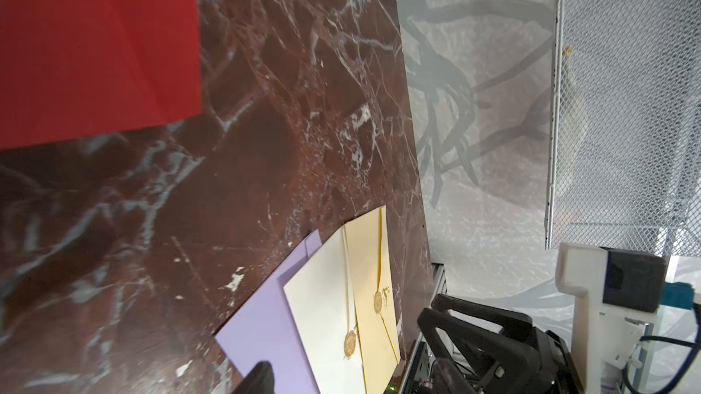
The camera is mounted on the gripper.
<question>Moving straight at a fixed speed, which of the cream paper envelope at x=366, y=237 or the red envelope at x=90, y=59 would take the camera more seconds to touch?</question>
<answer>The cream paper envelope</answer>
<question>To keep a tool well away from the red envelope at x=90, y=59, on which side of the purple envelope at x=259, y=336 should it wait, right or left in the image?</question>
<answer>Right</answer>
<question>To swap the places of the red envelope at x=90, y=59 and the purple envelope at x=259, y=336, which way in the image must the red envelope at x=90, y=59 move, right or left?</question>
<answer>Right</answer>
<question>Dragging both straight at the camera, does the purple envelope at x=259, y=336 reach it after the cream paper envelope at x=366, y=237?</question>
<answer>No</answer>
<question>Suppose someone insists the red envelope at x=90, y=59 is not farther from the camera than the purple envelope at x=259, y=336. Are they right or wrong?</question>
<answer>Right</answer>
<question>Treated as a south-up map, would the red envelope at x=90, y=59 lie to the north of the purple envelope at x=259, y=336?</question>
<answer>No</answer>
